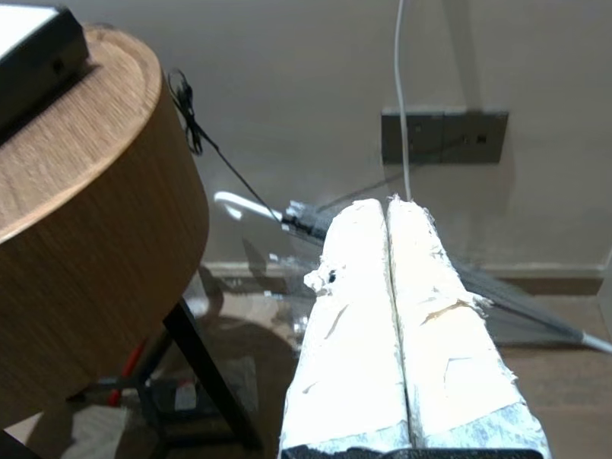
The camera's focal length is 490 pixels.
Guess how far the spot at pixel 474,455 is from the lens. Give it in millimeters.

64 millimeters.

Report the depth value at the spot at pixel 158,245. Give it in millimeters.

405 millimeters.

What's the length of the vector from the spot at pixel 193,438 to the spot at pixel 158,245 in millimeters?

498 millimeters.

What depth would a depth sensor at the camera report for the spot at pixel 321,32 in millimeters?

596 millimeters.

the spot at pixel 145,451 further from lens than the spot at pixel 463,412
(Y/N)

Y.

